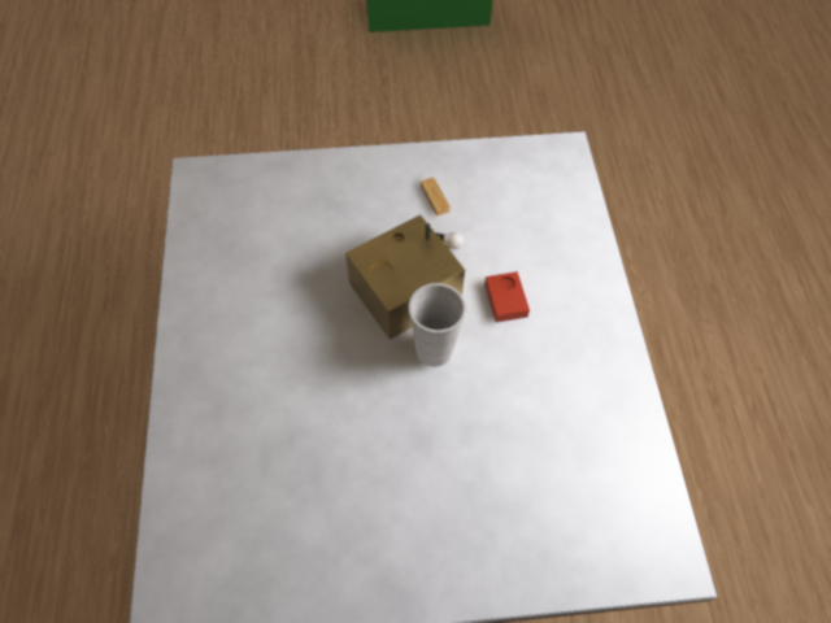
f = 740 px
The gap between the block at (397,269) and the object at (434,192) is 2.4in.
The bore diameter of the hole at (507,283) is 0.9in.
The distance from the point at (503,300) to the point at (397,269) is 6.0in.
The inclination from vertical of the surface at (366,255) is 90°.
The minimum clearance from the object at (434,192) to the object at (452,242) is 1.6in.
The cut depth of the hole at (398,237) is 0.3in.
